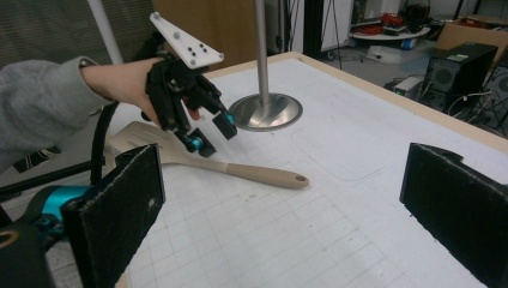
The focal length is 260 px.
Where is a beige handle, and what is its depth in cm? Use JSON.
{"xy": [280, 178], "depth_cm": 34.3}
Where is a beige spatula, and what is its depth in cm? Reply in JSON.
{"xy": [140, 135], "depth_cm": 42.8}
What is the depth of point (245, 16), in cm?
178.2
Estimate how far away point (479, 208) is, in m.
0.061
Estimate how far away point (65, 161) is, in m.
1.484
